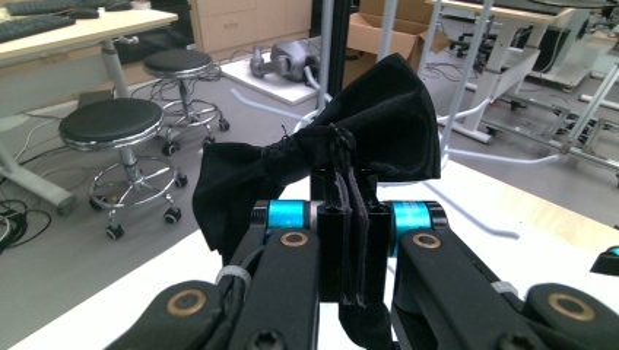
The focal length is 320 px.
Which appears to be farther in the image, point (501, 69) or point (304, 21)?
point (304, 21)

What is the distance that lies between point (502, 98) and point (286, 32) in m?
2.083

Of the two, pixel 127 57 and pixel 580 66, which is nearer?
pixel 127 57

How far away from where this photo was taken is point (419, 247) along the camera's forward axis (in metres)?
0.071

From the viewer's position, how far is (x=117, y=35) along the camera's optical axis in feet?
3.817

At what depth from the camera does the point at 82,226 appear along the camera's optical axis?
1.221m

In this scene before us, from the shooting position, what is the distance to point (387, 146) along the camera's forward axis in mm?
108

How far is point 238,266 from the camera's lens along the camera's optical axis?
70mm

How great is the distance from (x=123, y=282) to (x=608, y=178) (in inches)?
89.56

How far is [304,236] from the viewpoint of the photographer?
0.244 ft

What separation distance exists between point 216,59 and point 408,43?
1.703 meters

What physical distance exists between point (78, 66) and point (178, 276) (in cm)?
158.0

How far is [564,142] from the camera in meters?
1.743

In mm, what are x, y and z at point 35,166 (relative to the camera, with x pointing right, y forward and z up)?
(-1311, 1504, 39)

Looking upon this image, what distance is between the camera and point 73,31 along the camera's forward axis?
1089 mm

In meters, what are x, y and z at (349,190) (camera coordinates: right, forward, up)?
(0.012, 0.094, -0.005)

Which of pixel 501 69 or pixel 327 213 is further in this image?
pixel 501 69

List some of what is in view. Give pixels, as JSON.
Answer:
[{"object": "black velvet-like fabric bow tie", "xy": [343, 153]}]
